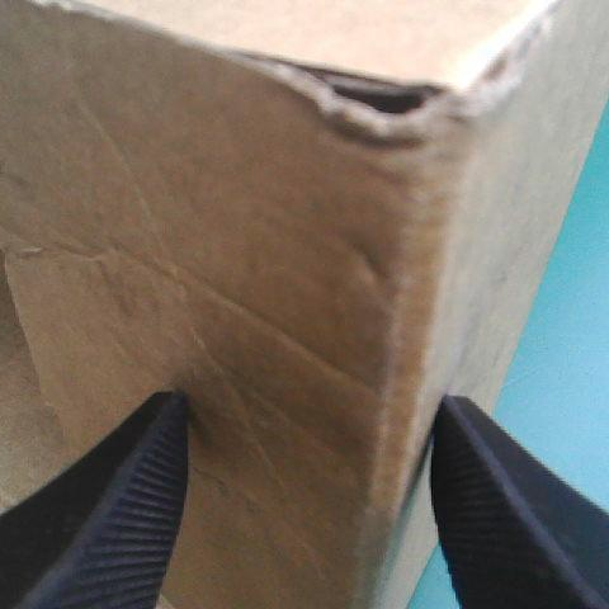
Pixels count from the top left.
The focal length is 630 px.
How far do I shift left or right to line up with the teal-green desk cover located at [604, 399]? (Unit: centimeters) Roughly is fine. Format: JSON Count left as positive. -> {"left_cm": -11}
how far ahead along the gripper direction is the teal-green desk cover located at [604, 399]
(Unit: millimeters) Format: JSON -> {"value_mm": 101}
